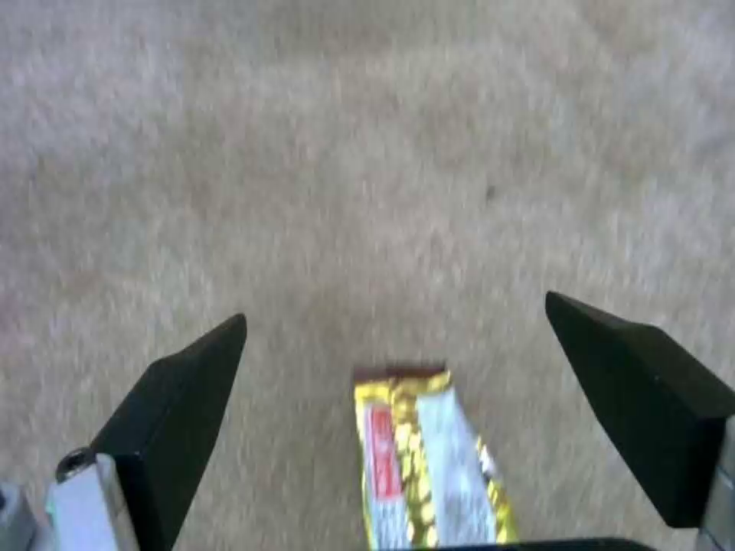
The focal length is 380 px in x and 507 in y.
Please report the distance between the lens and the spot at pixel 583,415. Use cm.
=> 20.3
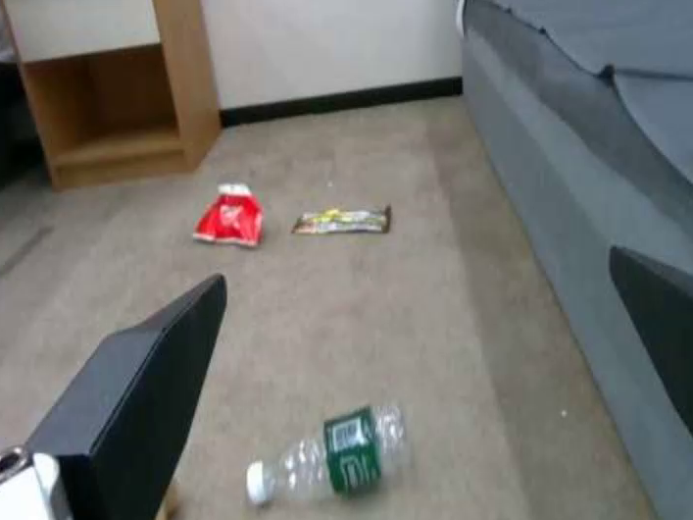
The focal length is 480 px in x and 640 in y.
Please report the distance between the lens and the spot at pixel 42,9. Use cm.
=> 122.9
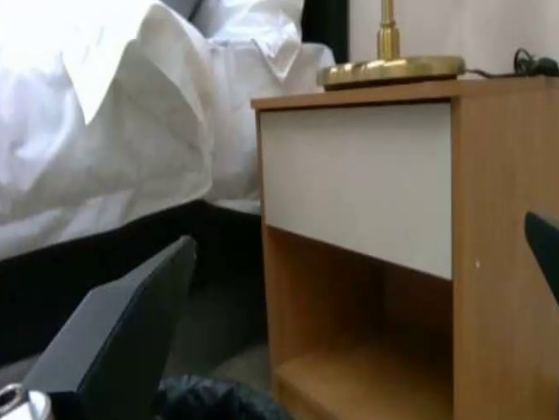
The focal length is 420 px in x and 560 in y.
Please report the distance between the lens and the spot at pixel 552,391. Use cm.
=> 60.5
